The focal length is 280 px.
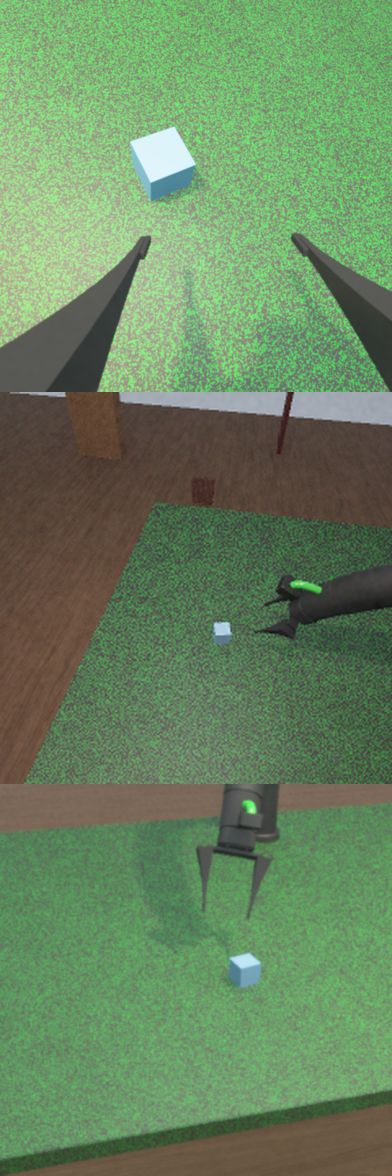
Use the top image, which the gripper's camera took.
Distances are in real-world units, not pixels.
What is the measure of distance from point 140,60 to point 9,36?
0.129 metres

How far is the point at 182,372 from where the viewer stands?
191 millimetres

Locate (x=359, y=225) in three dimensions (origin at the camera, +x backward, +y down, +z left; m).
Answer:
(-0.257, 0.027, -0.153)

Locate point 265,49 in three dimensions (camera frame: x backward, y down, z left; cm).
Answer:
(-33.0, -17.5, -8.3)

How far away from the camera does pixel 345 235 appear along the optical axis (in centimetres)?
25.0

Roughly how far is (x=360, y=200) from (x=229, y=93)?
17.0cm

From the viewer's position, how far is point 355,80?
0.333m

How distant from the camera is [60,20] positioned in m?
0.299

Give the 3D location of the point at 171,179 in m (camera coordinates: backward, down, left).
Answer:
(-0.214, -0.013, 0.019)

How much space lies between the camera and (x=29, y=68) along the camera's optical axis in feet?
0.882

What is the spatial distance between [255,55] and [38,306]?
32.6 cm

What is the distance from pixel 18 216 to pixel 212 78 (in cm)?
22.7

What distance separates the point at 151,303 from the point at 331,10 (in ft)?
1.441

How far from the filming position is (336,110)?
309 millimetres

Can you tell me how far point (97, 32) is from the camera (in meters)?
0.300

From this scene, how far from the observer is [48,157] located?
237mm

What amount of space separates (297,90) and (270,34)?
89 mm

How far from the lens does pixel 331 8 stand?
1.259 feet
